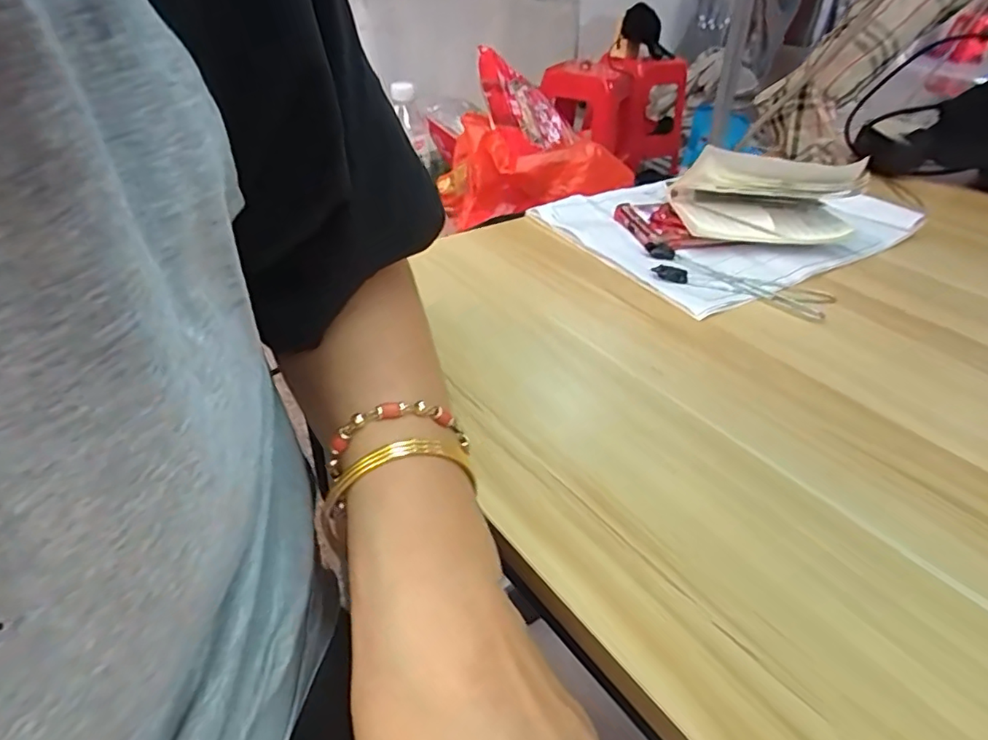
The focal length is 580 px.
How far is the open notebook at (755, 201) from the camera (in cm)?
49.1
